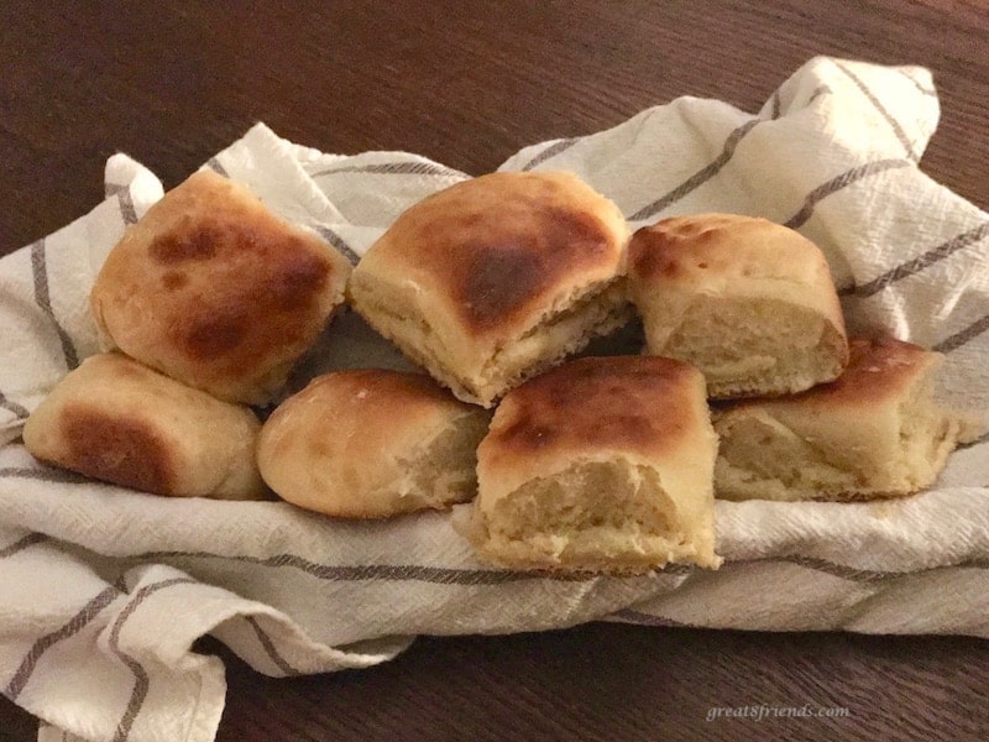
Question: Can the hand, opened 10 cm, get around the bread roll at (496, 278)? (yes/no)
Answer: yes

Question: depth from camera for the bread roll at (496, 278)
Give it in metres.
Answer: about 0.384 m

